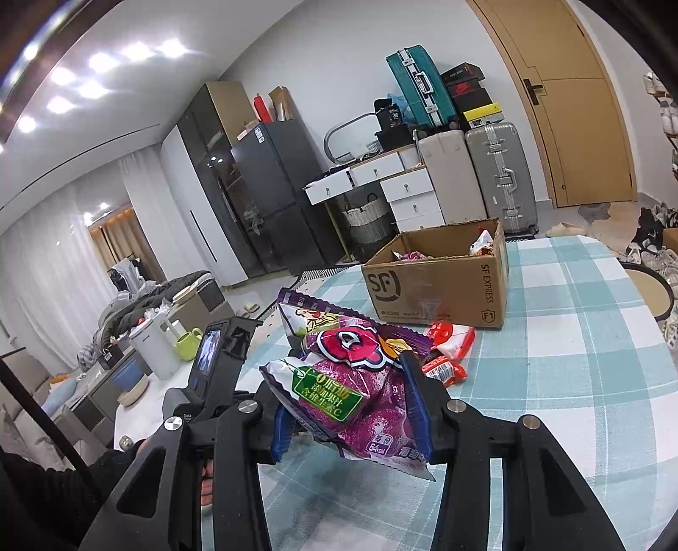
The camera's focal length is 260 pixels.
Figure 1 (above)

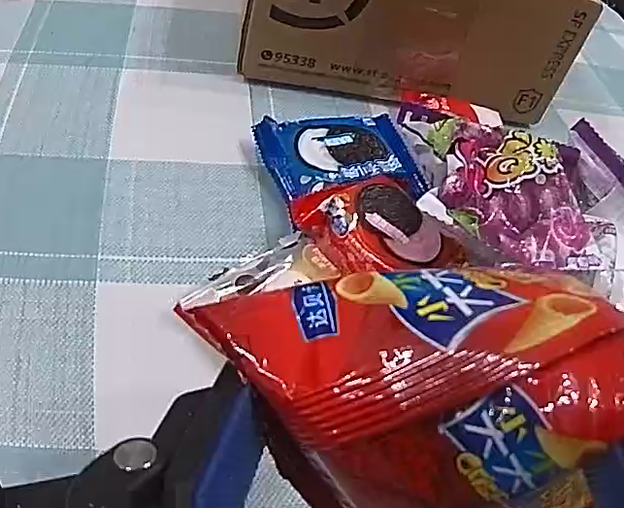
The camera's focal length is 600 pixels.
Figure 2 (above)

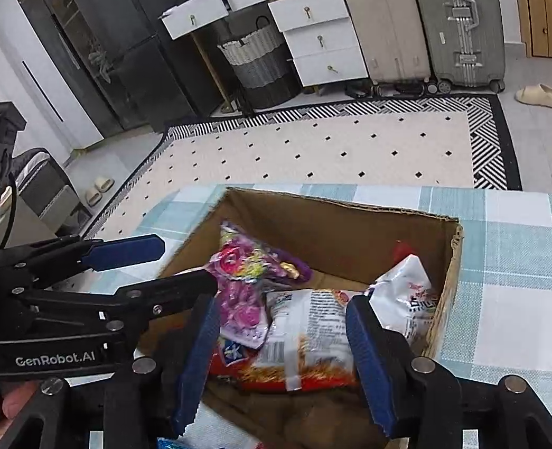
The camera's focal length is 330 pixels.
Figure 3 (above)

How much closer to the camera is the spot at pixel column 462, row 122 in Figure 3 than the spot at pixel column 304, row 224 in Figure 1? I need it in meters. 1.120 m
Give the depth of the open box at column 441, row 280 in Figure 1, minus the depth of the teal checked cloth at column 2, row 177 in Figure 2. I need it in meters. 0.050 m
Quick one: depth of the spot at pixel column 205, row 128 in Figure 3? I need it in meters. Approximately 1.919 m
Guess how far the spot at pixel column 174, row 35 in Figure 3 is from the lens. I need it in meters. Approximately 1.530 m
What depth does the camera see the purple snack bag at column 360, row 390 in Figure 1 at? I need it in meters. Approximately 0.094 m
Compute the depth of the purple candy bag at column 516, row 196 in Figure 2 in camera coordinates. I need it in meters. Approximately 0.239 m
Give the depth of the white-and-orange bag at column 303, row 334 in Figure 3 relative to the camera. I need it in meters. Approximately 0.196 m
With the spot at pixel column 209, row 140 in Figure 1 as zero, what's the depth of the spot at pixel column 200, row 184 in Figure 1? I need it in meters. Approximately 0.409 m
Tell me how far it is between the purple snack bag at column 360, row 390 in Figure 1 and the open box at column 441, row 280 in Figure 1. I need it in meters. Approximately 0.258 m
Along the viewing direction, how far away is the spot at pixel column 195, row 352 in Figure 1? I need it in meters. Approximately 0.873 m
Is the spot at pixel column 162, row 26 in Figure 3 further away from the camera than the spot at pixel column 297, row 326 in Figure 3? Yes
